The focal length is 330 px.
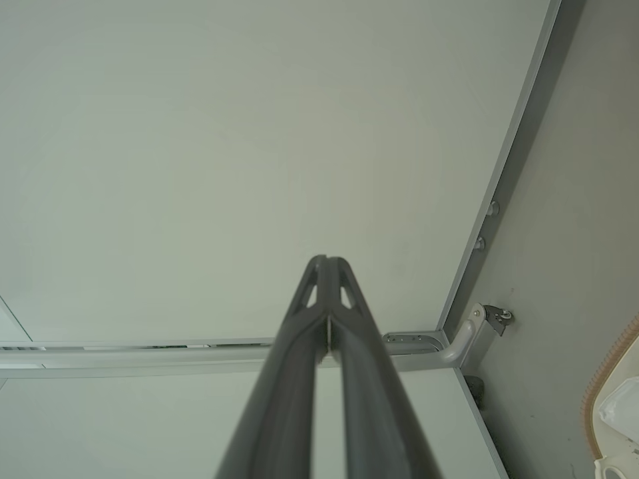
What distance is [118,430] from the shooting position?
0.633 m

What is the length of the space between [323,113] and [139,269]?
1.650ft

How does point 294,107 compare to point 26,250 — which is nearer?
point 294,107

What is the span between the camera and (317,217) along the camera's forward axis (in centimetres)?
67.5

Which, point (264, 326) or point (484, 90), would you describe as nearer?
point (484, 90)

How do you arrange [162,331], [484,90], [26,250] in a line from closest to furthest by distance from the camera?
[484,90] → [26,250] → [162,331]

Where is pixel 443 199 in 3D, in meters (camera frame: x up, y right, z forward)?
(0.081, 0.255, 0.671)

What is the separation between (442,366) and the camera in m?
0.786

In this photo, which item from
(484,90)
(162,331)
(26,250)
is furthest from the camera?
(162,331)

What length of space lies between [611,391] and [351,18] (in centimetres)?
58.5

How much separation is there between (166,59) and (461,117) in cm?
49.8

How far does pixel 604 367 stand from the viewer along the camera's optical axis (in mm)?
341

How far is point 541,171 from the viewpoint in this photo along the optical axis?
1.983 feet

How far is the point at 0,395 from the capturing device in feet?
2.201

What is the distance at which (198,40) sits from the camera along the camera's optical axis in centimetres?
48.4

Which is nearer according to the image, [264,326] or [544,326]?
[544,326]

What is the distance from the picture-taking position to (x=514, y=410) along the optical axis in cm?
68.7

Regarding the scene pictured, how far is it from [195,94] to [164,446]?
25.57 inches

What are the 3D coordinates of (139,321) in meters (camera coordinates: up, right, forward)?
(-0.200, -0.436, 0.784)

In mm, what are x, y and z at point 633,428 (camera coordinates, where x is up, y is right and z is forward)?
(-208, 346, 343)

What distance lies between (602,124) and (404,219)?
35.1cm

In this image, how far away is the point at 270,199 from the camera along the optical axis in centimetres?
64.4

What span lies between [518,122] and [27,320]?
1141mm
